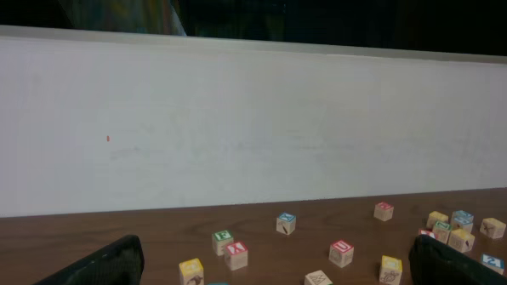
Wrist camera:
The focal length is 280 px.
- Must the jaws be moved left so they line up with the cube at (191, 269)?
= yep
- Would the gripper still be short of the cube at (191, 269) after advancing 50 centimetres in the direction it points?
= nope
